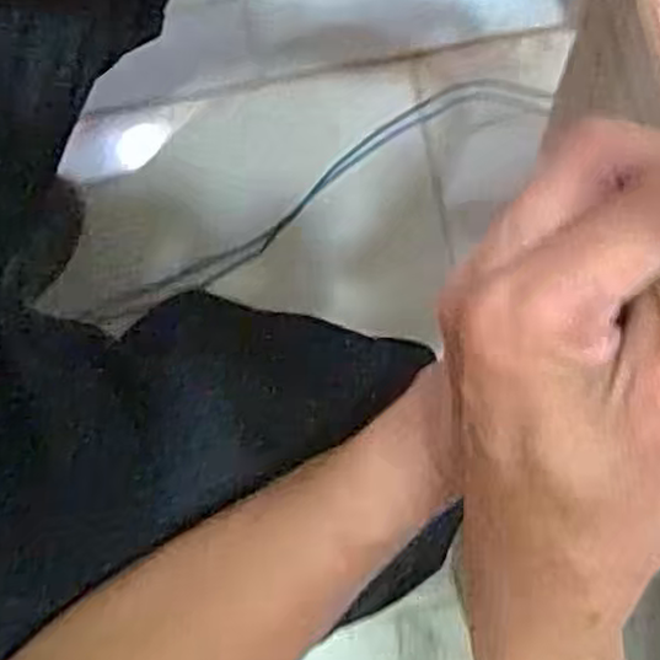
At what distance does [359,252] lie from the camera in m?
0.777

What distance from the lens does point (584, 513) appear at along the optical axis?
212 mm

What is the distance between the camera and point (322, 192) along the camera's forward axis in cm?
77.6

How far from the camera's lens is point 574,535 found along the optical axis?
21.3 cm

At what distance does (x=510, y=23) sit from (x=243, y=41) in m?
0.254

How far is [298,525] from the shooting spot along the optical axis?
1.129ft

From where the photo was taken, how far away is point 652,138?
8.02 inches

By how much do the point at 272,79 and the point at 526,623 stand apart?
2.193 ft

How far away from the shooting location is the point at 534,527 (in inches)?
8.53

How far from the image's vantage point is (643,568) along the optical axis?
0.727ft

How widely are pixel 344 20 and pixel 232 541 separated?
56.6 cm

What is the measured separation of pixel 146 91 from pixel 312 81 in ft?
0.500

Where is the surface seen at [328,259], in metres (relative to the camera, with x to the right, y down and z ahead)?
(0.001, -0.066, 0.782)

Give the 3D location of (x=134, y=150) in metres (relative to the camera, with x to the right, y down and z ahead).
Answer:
(-0.176, -0.170, 0.811)

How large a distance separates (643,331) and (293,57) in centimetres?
65.3

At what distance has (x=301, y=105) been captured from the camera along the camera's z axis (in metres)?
0.807

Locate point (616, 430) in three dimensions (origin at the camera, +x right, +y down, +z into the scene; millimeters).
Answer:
(72, 25, 207)
